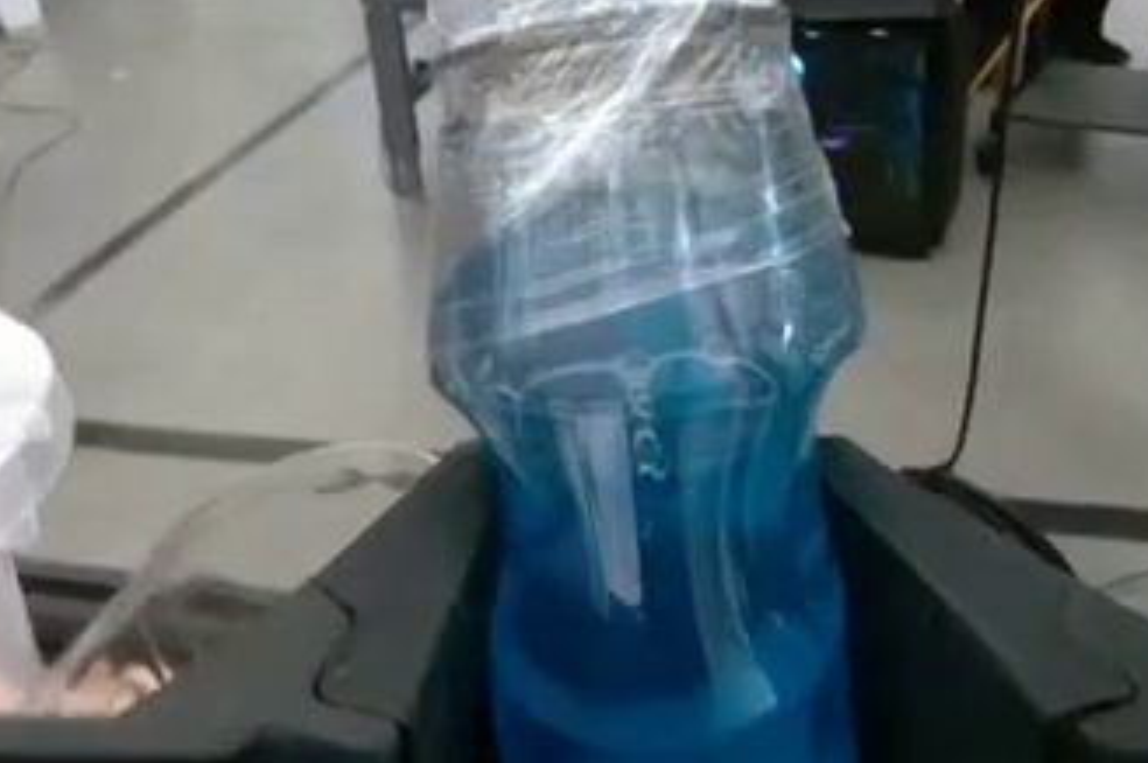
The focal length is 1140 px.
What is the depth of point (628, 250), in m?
0.085
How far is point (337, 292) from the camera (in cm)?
235.9
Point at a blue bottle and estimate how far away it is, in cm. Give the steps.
Location: (638, 460)
Opposite edges: (430, 294), (854, 284)
Apparent span = sqrt((854 - 430)^2 + (294 - 284)^2) = 424 px
True span ≈ 3.4 cm
Depth = focal length * true span / apparent span = 1140 * 3.4 / 424 = 9.1 cm
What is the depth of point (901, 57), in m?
2.083
